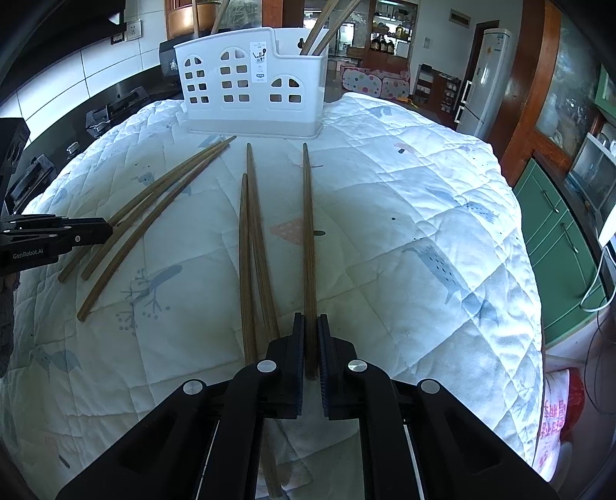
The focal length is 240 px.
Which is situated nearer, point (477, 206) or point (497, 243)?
point (497, 243)

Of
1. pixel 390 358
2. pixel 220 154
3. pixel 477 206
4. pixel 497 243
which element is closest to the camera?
pixel 390 358

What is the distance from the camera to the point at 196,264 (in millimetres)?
149

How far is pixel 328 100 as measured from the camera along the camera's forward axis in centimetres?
263.0

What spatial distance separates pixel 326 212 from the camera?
182mm

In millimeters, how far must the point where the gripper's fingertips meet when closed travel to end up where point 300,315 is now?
12

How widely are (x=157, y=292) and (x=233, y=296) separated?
2.18 inches

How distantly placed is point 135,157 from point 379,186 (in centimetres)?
32.1

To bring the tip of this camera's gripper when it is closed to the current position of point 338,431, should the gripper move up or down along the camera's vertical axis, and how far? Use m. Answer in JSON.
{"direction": "down", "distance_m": 0.048}

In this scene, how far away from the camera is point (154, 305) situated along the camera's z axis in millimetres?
129

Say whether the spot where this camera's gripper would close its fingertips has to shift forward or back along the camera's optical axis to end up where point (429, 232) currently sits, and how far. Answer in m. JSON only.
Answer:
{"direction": "forward", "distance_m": 0.046}

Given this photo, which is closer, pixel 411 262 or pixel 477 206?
pixel 411 262

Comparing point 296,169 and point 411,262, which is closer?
point 411,262

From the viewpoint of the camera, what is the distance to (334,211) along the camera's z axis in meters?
0.183

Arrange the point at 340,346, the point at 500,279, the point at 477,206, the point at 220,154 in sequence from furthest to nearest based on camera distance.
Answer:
1. the point at 220,154
2. the point at 477,206
3. the point at 500,279
4. the point at 340,346

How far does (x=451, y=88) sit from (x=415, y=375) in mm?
4363

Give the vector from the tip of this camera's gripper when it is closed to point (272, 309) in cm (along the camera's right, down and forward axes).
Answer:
(-2.1, -0.9, 0.2)

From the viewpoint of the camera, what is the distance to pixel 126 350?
0.357 feet

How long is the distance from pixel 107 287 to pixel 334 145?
10.52 inches

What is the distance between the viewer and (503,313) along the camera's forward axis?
0.131 m

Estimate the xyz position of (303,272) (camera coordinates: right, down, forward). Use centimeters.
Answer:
(-0.2, 0.6, 14.8)

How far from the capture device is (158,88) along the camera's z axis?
670 mm

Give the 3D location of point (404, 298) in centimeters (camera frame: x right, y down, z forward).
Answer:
(6.2, 2.3, 14.0)

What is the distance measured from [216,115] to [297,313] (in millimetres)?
273

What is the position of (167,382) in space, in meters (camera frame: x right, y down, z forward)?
(-0.077, 0.067, 0.102)

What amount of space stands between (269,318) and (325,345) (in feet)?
0.155

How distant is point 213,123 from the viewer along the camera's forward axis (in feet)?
0.850
